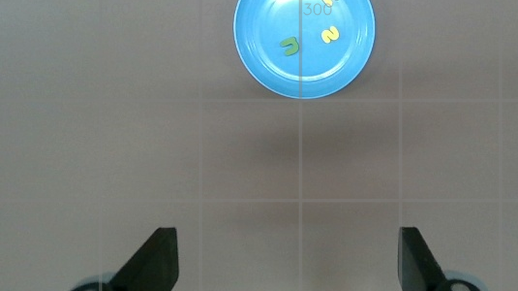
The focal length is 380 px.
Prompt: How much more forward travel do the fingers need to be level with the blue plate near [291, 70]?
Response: 15.5 inches

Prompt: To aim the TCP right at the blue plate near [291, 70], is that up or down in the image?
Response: up

